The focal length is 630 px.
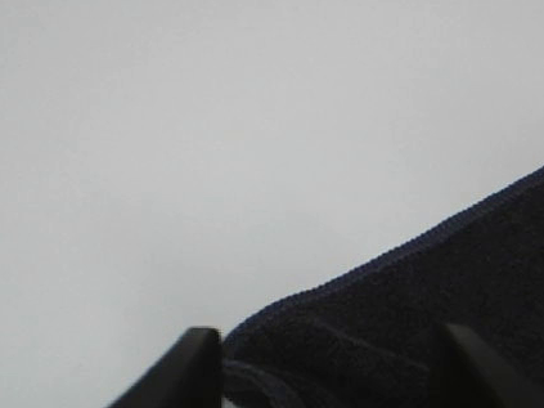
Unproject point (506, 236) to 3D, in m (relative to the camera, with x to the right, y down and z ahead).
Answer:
(0.079, 0.011, 0.211)

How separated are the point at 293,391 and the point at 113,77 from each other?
0.188 meters

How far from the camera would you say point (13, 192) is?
0.876 ft

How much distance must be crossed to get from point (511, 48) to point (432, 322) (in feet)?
0.462

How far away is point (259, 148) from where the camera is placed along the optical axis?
0.849 feet

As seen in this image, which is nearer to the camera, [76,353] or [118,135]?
[76,353]

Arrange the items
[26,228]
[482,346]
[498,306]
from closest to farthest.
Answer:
[482,346] < [498,306] < [26,228]

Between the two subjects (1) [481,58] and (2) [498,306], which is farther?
(1) [481,58]

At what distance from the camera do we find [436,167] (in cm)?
23.5

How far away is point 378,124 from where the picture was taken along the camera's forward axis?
0.839 feet

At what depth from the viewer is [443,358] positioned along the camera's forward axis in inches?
4.25

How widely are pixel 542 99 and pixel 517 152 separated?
0.032 m

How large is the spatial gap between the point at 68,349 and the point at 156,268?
3.8 centimetres

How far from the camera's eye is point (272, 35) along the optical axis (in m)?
0.309

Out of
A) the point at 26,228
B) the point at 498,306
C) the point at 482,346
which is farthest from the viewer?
the point at 26,228

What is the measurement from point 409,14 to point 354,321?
16.8cm

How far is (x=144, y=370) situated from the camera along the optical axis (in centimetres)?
20.1

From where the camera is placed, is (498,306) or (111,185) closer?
(498,306)

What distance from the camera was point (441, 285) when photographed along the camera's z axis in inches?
7.98

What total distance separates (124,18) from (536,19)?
205mm

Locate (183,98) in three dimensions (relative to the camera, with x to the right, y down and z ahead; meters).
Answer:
(-0.039, -0.047, 0.289)

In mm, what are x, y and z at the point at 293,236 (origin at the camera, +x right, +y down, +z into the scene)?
(8, 11, 226)

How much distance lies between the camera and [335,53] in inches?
11.47
